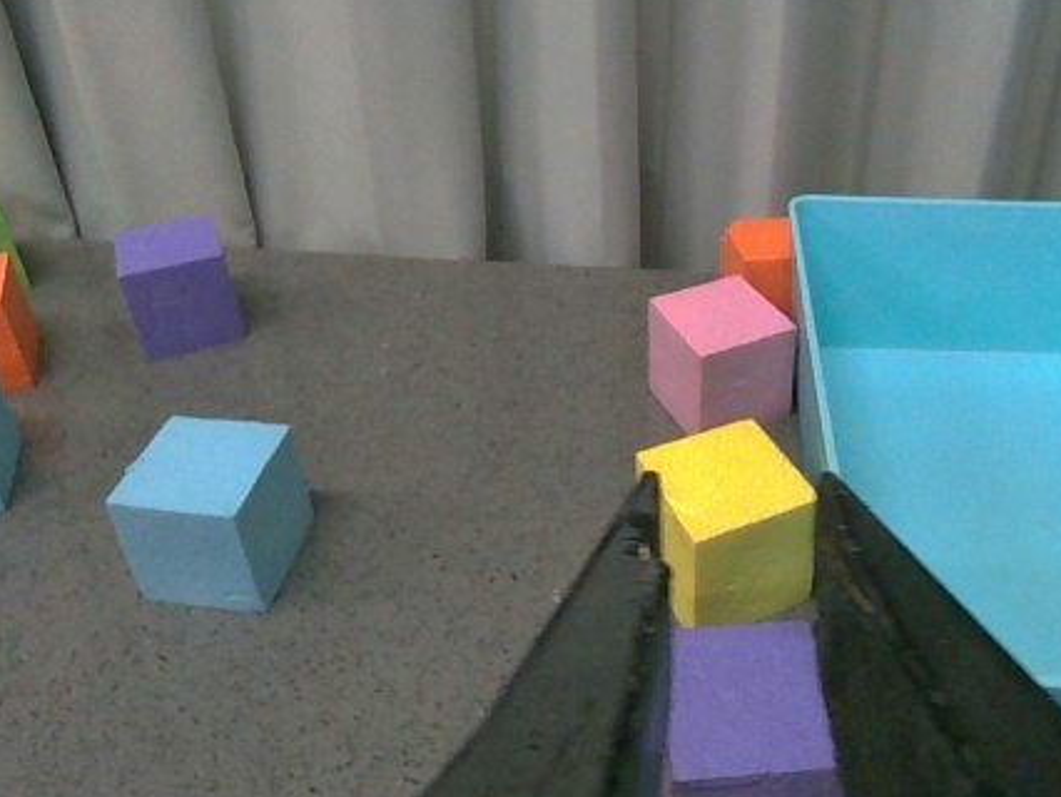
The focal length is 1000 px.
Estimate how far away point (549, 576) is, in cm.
45.6
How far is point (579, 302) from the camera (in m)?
0.665
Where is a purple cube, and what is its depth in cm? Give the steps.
Pixel: (175, 277)
Edges: (159, 223), (194, 351)
Size in the image = √((194 - 159)² + (351 - 223)²) = 133 px
Real size ≈ 8.3 cm
Depth = focal length · real size / size in the image = 1000 · 8.3 / 133 = 62.4 cm
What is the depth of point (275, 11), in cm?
65.1
